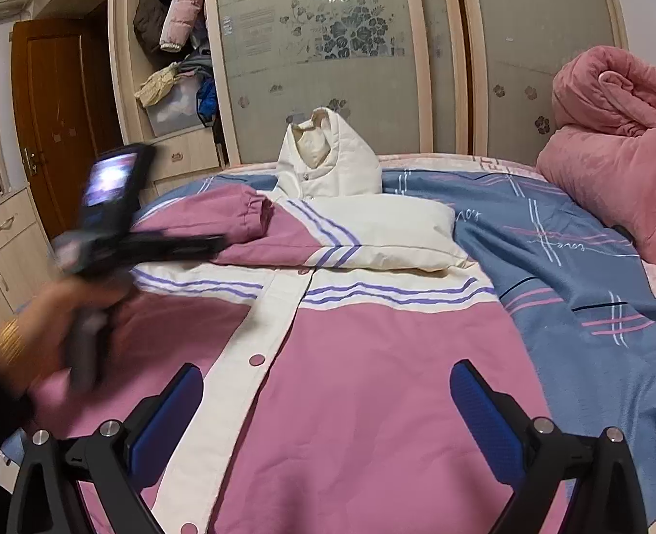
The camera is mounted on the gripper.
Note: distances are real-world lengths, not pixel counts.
If I drew a straight line from pixel 109,182 to pixel 317,74, how long would it be? 38.7 inches
i need the depth for pixel 439,469 5.9 inches
Pixel 109,182 is how far from the camera? 7.7 inches
Of the two, pixel 403,338 and pixel 317,74, which one is farther back? pixel 317,74
Camera-wise, pixel 573,245 or pixel 180,131, which is closer? pixel 573,245
